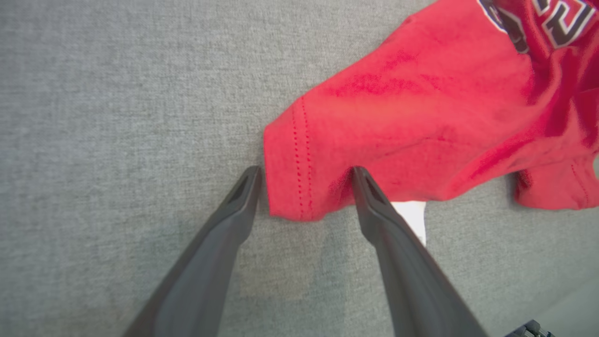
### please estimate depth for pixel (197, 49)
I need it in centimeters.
10.4 cm, roughly.

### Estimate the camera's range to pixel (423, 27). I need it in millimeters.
About 125 mm from the camera.

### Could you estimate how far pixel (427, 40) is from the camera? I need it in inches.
Depth: 5.0 in.

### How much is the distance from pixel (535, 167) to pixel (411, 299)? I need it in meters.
Around 0.143 m, point to point.

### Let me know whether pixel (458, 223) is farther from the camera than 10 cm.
Yes.

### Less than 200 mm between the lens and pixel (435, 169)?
Yes.

